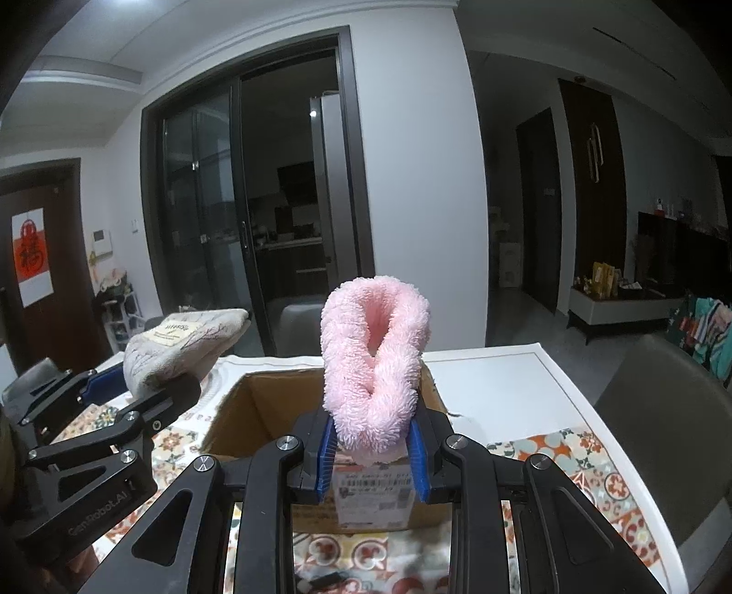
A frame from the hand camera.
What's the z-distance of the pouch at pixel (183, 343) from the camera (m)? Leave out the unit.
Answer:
0.13
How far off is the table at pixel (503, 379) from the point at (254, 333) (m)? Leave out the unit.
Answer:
1.65
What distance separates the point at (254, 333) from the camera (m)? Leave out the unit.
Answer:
1.79
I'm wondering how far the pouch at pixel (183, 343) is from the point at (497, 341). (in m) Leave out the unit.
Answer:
2.29
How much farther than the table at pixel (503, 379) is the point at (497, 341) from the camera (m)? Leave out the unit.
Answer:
1.61
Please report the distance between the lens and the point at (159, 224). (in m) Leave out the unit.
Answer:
1.51
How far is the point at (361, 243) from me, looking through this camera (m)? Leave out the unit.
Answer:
1.37
